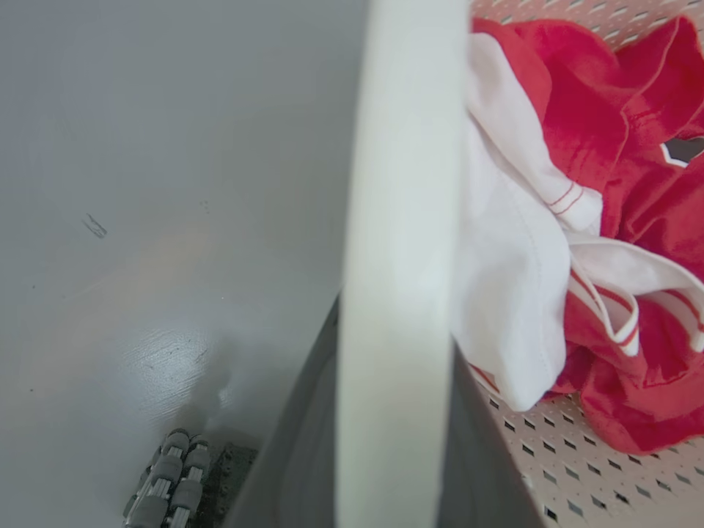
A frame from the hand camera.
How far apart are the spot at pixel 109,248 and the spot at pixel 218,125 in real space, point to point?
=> 15.3 centimeters
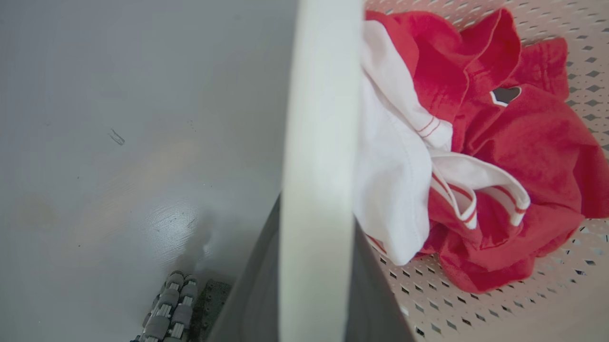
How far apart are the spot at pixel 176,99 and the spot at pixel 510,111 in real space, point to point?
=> 36.9 centimeters
